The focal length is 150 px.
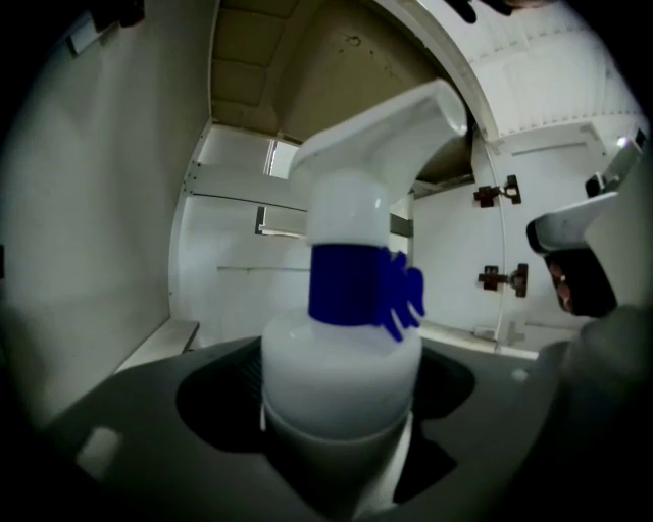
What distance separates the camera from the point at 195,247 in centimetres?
31.2

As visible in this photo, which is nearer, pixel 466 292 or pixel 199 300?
pixel 466 292

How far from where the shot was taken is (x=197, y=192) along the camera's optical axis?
0.285 metres

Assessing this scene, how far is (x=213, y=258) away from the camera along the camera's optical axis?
0.339 meters

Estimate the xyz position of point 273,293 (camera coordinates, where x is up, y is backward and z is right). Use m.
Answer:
(-0.095, -0.430, -0.162)

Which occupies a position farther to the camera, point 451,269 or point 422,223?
point 422,223

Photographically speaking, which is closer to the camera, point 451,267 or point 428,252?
point 451,267

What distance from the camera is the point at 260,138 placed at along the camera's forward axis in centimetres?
37.7

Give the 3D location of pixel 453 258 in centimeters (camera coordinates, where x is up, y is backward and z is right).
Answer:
(0.5, -30.7, 29.4)

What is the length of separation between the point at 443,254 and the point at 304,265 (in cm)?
38.8

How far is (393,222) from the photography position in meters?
0.627

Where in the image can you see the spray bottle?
(342, 356)

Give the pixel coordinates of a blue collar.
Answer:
[352,285]

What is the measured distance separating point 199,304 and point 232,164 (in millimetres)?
380

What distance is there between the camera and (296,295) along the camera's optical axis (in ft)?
1.531

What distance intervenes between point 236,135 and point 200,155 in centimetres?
12.3

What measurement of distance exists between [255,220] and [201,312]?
0.288m

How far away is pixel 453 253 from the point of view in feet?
1.006

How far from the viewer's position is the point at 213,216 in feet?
1.089
